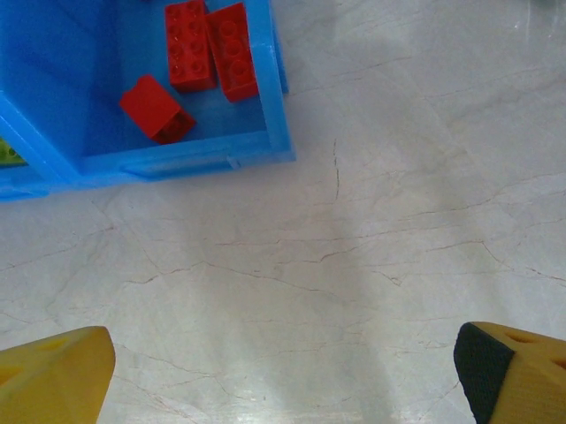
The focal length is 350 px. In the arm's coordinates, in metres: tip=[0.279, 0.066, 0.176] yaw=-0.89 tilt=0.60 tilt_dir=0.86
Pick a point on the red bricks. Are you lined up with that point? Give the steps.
Red bricks: at (207, 55)
Going straight down, the gripper lands at: (310, 290)
Error right in the image ≈ -0.072 m
Error up in the image ≈ 0.175 m
Image right, in the arm's axes = (cos(yaw), sin(yaw)) = (cos(-0.89), sin(-0.89)) = (0.629, -0.777)
Image up, in the arm's axes = (-sin(yaw), cos(yaw)) = (0.777, 0.629)
Move = error right · image right + error up · image up = -0.072 · (0.629, -0.777) + 0.175 · (0.777, 0.629) = (0.091, 0.166) m
Target = tip + move = (0.279, 0.066) + (0.091, 0.166) = (0.370, 0.232) m
Distance to move = √(0.091² + 0.166²) = 0.189 m
Lined up (within 0.02 m)? 0.189 ≥ 0.02, so no
